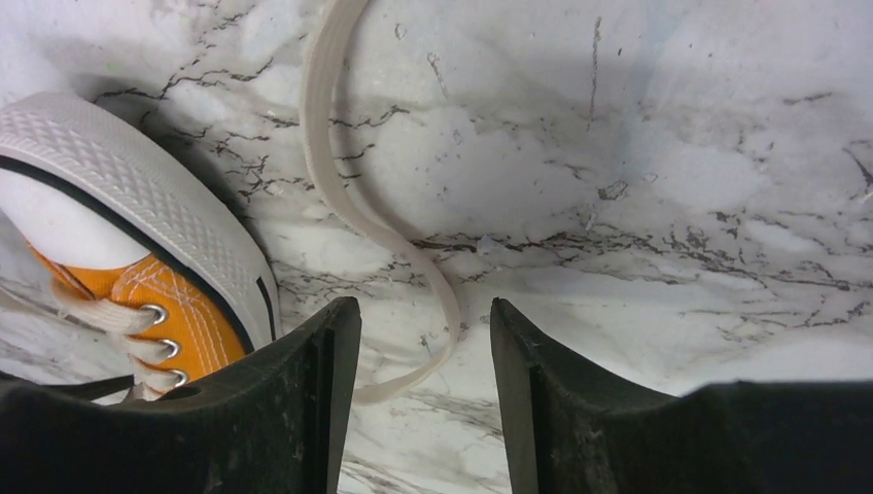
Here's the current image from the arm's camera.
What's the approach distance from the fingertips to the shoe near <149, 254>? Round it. 1 cm
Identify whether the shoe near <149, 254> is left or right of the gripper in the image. Left
